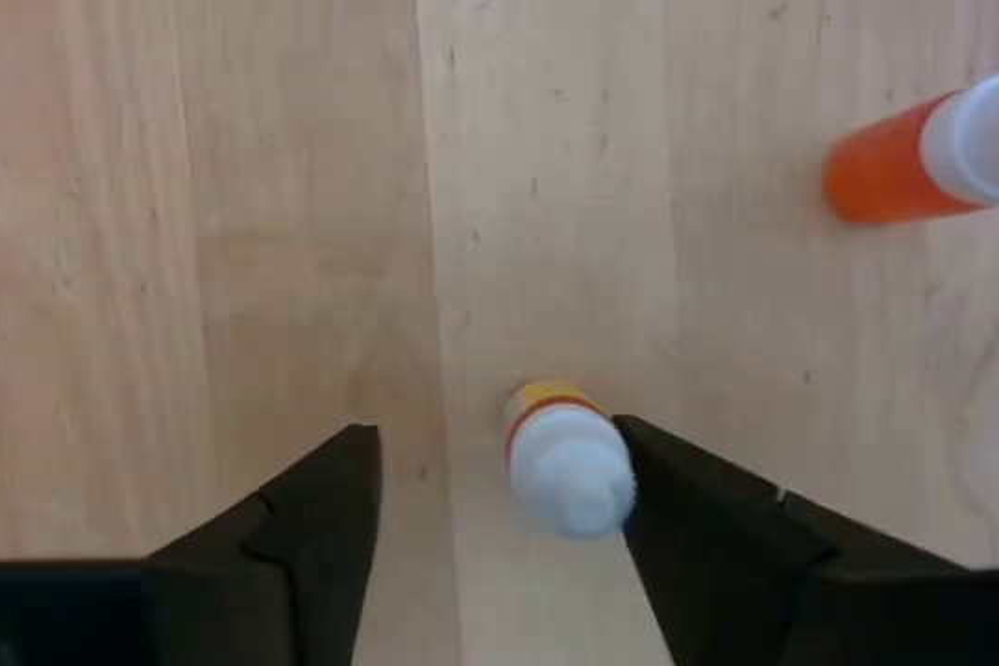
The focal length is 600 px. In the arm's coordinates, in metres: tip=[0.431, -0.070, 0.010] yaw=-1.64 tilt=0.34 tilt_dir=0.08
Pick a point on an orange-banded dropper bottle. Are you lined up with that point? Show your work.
Orange-banded dropper bottle: at (937, 163)
Where the gripper would land: (499, 437)
Error right in the picture ≈ 0.062 m
Error up in the picture ≈ 0.043 m
Picture right, in the arm's axes = (cos(yaw), sin(yaw)) = (cos(-1.64), sin(-1.64)) = (-0.069, -0.998)
Picture up, in the arm's axes = (-sin(yaw), cos(yaw)) = (0.998, -0.069)
Move = error right * picture right + error up * picture up = 0.062 * (-0.069, -0.998) + 0.043 * (0.998, -0.069) = (0.039, -0.065) m
Goal = tip + move = (0.431, -0.070) + (0.039, -0.065) = (0.470, -0.135) m
Length of the move = sqrt(0.039^2 + (-0.065)^2) = 0.076 m
Lined up (within 0.02 m)? 0.076 >= 0.02, so no
